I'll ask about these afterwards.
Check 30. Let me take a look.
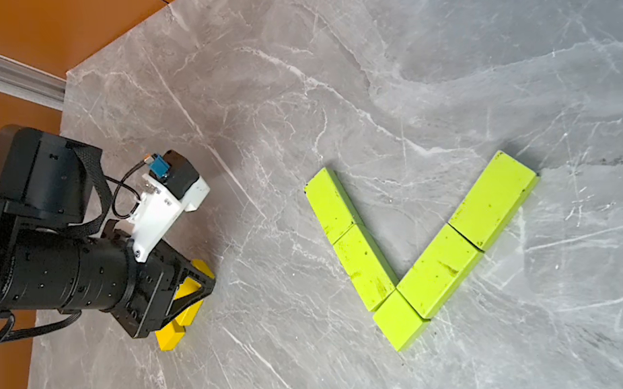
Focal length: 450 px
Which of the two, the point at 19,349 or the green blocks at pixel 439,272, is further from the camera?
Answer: The point at 19,349
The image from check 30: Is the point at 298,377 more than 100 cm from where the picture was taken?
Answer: Nope
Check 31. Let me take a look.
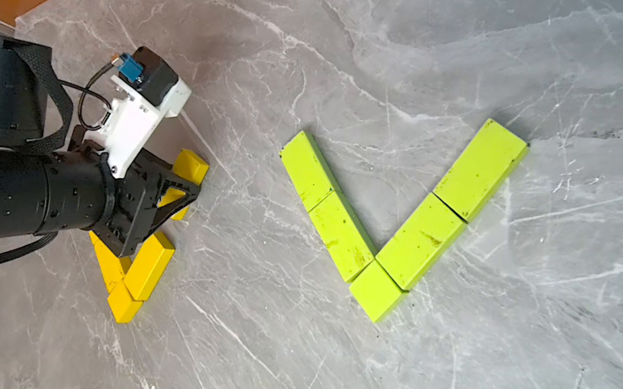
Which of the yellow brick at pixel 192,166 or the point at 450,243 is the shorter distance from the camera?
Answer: The point at 450,243
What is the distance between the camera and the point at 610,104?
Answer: About 28.2 cm
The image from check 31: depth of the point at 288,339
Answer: About 37.8 cm
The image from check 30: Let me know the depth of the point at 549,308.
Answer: About 29.6 cm
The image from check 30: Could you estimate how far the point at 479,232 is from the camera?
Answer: About 31.6 cm
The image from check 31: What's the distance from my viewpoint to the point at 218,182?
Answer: About 44.9 cm
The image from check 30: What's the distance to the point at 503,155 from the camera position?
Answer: About 31.5 cm
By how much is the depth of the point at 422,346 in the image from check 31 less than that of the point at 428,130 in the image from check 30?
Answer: 5.0 cm
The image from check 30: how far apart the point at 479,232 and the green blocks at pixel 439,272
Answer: About 3.9 cm
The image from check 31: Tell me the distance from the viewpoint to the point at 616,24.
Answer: About 28.7 cm
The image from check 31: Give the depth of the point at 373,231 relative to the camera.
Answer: About 35.2 cm
